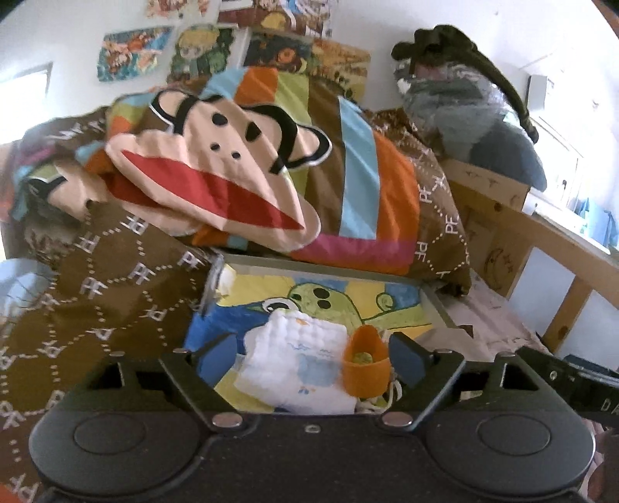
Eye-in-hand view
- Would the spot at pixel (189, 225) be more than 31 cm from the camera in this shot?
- yes
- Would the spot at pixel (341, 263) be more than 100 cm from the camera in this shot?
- no
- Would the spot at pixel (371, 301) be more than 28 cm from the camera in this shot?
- yes
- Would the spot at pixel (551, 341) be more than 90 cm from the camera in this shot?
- no
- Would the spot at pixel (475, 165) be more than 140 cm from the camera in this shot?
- no
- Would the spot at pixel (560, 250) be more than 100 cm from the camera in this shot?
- no
